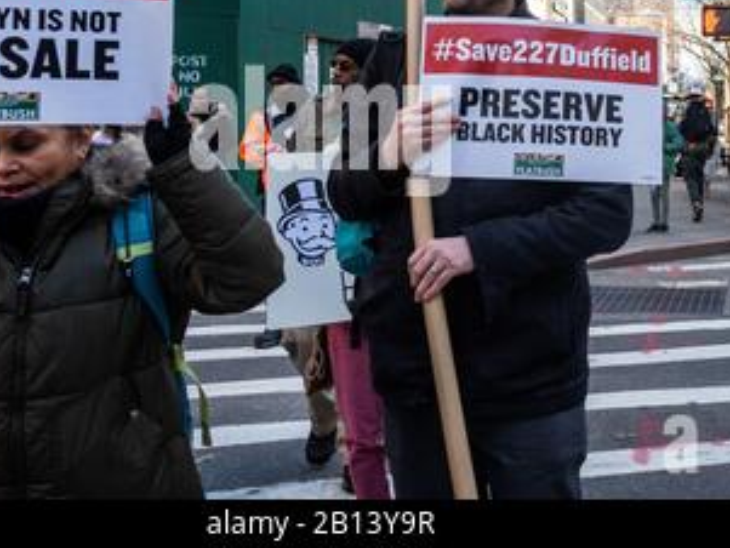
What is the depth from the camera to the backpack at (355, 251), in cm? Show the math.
Edges: (353, 221), (354, 276)
Physical size parallel to the image plane ≈ 14.8 cm
Size in the image = √((354 − 353)² + (276 − 221)²) = 55 px
Focal length ≈ 1160 px
Depth = focal length × physical size ÷ size in the image = 1160 × 14.8 ÷ 55 = 312.1 cm
